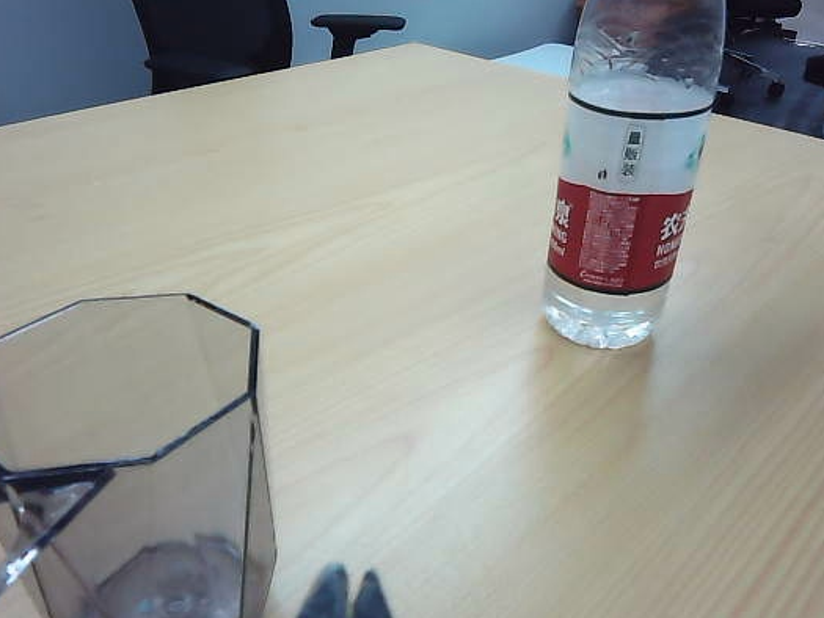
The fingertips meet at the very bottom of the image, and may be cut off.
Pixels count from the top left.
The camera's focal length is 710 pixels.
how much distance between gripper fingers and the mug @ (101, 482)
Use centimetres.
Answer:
around 9.0 cm
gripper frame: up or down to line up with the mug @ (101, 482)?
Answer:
down
